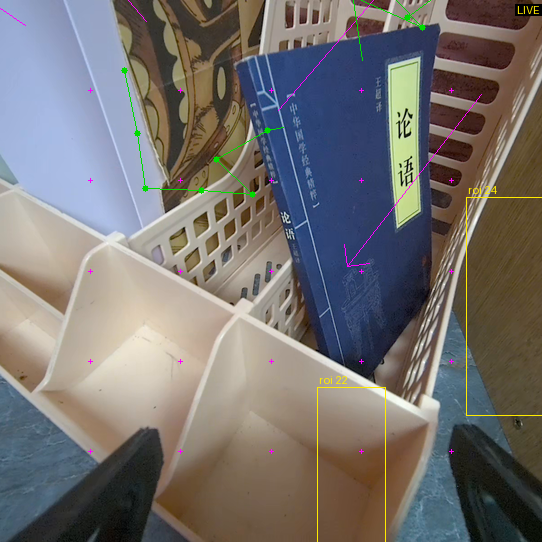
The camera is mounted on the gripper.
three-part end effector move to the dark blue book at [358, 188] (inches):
1 to the right, 2 up and 4 forward
